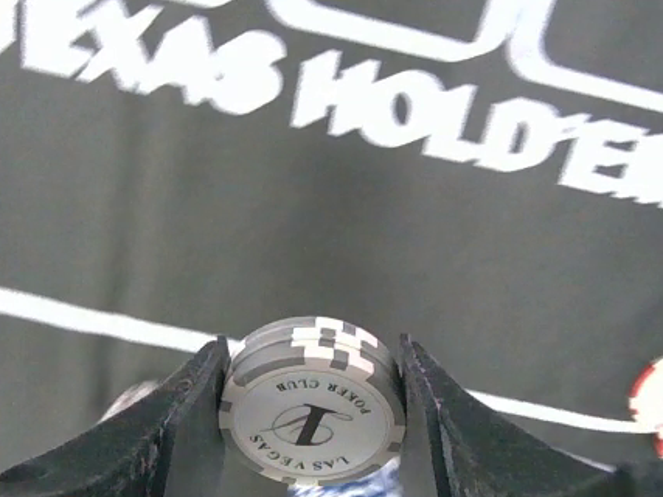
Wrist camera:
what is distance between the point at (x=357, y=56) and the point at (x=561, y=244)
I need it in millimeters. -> Approximately 98 mm.
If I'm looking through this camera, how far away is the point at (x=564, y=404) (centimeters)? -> It's 24.4 cm away.
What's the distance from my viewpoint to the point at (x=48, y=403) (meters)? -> 0.255 m.
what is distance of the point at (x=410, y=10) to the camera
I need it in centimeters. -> The point at (x=410, y=10) sits about 19.4 cm away.
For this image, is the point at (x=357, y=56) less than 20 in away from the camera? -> Yep.
